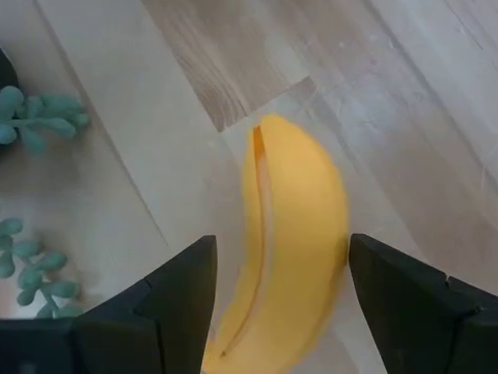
**Question:** I want to know how far the banana at (280, 244) is from the camera. Report lengths in mm. Answer in JSON.
**Answer:** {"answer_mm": 110}

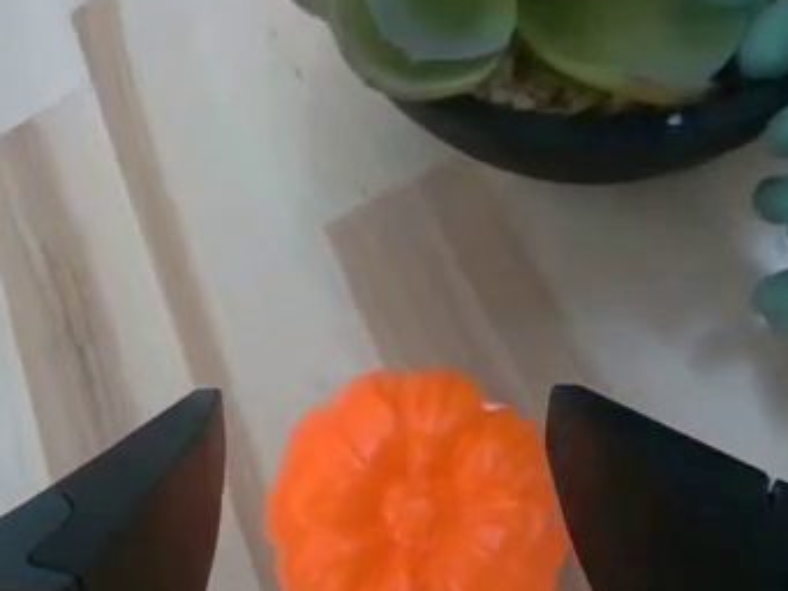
**Question:** I want to know how far the orange pumpkin at (419, 525) is from the camera. Report lengths in mm. Answer in JSON.
**Answer:** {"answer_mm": 118}

